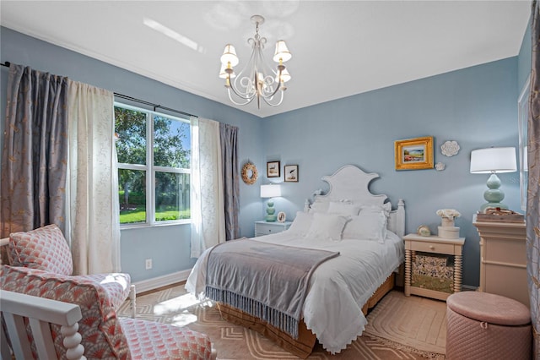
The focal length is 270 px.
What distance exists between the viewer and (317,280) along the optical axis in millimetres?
1915

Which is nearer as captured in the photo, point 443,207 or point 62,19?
point 62,19

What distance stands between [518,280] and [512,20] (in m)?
2.15

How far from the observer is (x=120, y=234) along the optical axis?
9.97 feet

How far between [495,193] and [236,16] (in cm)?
298

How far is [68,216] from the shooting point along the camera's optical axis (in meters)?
2.55

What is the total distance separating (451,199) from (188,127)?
3.62 meters

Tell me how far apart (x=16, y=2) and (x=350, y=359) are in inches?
146

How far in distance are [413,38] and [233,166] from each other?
9.51 feet

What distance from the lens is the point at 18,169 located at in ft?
7.59

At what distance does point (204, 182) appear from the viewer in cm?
389

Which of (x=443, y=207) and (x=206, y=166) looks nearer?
(x=443, y=207)

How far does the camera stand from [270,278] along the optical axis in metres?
2.14

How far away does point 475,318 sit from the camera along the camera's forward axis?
158 centimetres

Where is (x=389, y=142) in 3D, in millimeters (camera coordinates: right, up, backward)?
(1659, 522, -3686)

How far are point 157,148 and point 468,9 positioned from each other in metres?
3.57

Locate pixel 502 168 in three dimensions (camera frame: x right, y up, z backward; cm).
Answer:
(222, 11, -253)

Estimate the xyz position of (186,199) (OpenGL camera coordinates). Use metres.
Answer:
(-1.23, -0.28, -3.88)

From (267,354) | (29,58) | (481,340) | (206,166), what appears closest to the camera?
(481,340)

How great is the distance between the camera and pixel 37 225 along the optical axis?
2.40 m

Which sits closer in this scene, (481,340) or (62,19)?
(481,340)

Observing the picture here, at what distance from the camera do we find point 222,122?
4301mm

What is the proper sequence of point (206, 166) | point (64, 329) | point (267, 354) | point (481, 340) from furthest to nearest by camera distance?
point (206, 166)
point (267, 354)
point (481, 340)
point (64, 329)
